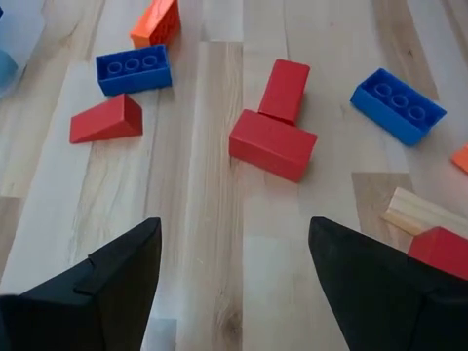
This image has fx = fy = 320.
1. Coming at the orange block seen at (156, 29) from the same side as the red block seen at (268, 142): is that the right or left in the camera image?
Right.
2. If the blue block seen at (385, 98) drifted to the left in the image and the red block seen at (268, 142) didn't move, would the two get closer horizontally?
Yes.
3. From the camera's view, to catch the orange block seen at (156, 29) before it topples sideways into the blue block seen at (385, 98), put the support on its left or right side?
Right.
